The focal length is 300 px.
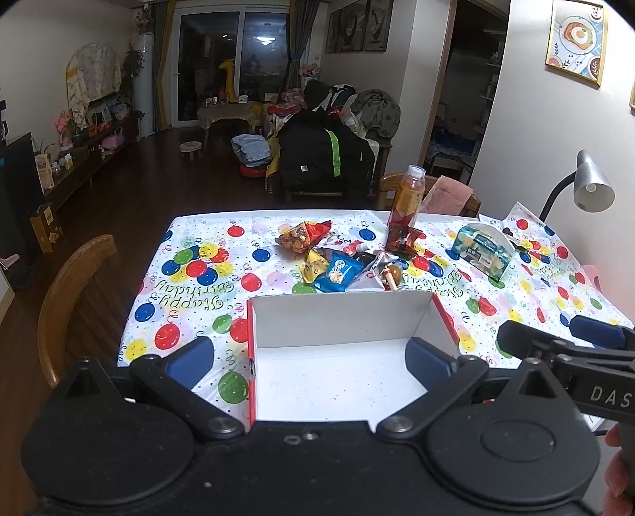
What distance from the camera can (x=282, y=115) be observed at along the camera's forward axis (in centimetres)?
257.3

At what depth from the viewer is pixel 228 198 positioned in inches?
90.48

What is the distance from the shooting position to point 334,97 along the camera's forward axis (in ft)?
9.10

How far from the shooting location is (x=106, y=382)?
6.7 cm

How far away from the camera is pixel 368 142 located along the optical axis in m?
2.03

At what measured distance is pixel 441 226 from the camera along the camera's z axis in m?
0.82

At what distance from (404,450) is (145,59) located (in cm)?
507.3

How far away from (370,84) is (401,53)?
609mm

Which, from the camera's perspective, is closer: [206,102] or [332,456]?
[332,456]

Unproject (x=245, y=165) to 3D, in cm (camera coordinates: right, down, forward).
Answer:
(-61.8, -97.6, 260.6)

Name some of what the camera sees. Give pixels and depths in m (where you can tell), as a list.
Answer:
- dark red packet (403,240): 0.660 m
- small yellow packet (316,264): 0.569 m
- orange drink bottle (407,195): 0.675 m
- desk lamp (591,189)
- wooden chair (76,286): 0.497 m
- tissue box (482,252): 0.651 m

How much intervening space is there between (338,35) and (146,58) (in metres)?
2.85

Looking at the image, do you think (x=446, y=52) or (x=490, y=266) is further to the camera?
(x=446, y=52)

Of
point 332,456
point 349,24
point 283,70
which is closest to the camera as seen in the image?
point 332,456

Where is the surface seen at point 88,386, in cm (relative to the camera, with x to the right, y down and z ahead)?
(-7.3, 3.8, 7.1)

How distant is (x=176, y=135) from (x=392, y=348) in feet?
14.69

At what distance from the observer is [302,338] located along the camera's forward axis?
1.457 feet

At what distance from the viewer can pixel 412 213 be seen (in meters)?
0.70
